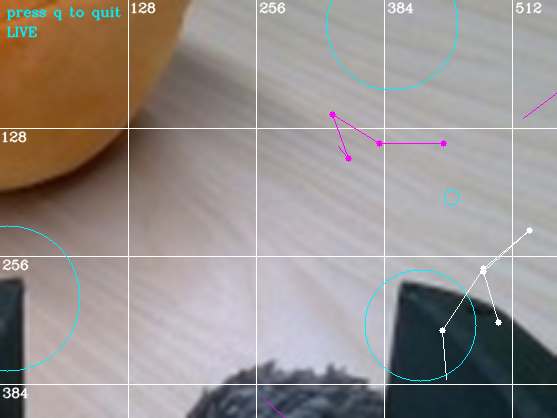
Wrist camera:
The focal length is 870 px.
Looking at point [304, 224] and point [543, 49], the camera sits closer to point [304, 224].
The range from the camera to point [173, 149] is 28.4 cm.
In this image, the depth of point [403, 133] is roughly 28.7 cm.
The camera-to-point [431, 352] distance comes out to 9.1 cm.
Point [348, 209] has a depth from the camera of 25.9 cm.
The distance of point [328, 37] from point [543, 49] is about 7.3 cm.
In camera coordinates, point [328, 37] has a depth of 33.5 cm.
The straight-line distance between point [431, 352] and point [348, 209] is 16.9 cm.
